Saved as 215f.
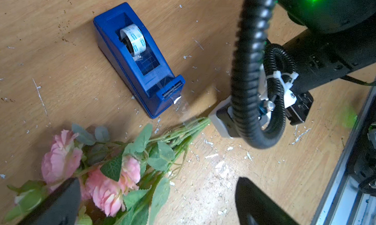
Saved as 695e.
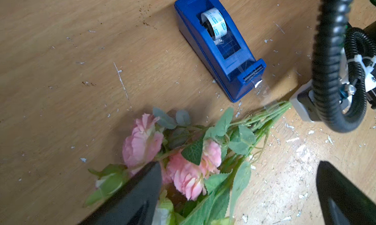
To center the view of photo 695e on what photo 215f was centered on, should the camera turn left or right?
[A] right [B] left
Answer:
[A]
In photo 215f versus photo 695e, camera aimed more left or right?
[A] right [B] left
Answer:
[A]
